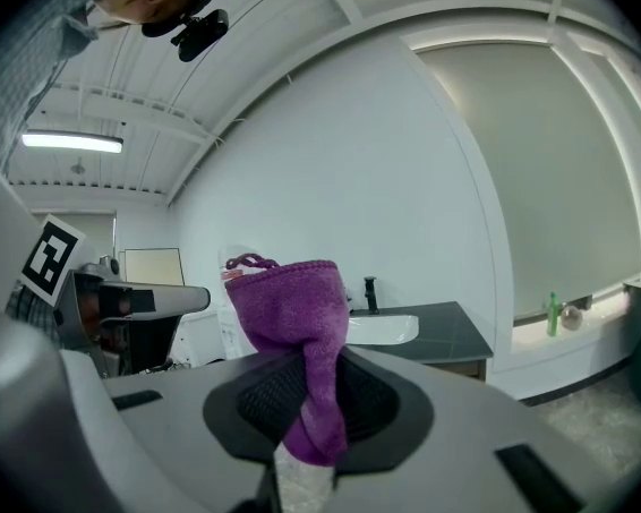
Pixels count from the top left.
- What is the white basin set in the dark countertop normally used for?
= washing hands or dishes
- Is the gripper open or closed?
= The gripper looks closed on the purple fabric.
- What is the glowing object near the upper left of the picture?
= a ceiling light
- The surface at [351, 353] from the surface at [265, 217], distance (millimeters)? Number only.
= 1341
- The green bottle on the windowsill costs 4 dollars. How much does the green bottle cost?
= 4 dollars
- Is the surface at [230, 214] nearer than 3000 mm to the camera or not? True or false?
= True.
- Distance from the purple cloth at [290, 323] to the surface at [367, 325] (millimeters)? Number only.
= 783
